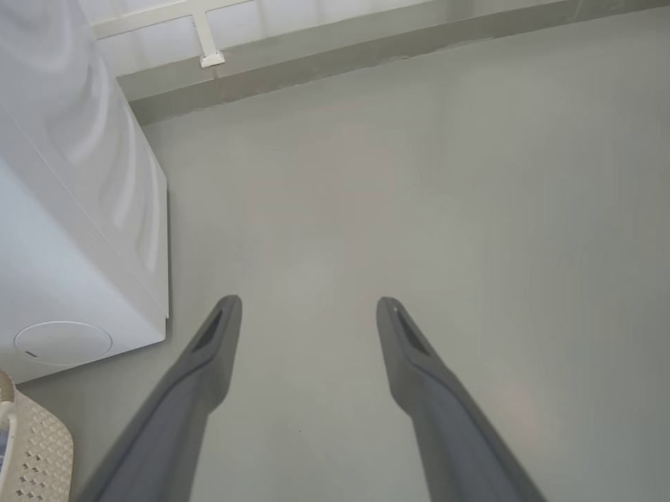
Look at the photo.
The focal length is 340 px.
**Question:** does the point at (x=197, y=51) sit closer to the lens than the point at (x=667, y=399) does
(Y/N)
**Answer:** N

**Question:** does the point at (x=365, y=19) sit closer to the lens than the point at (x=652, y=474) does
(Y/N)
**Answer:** N

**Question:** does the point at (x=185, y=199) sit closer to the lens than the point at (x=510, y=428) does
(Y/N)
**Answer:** N

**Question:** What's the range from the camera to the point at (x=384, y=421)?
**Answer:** Around 40.8 cm

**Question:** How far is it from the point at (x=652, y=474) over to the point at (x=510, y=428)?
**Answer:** Around 13.9 cm

